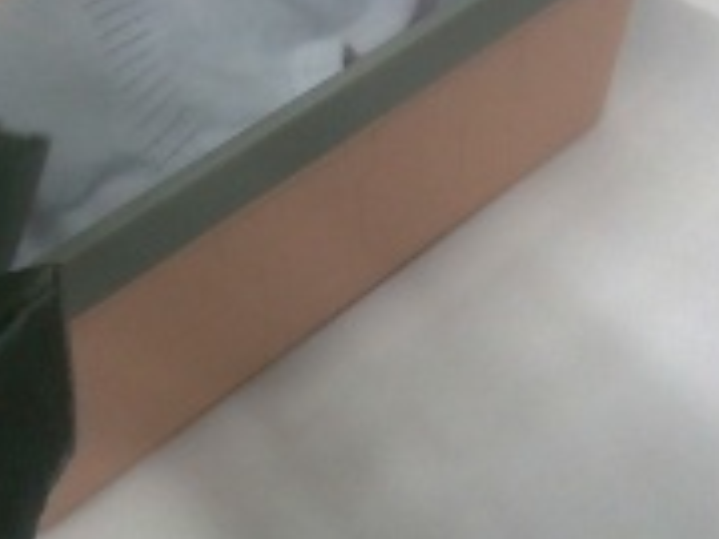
Give the pixel coordinates of the bin. It may not be in the frame, in which case answer "unknown".
(357, 209)
Checking: how far is the point at (649, 309) from my camera right now?
about 23.7 cm
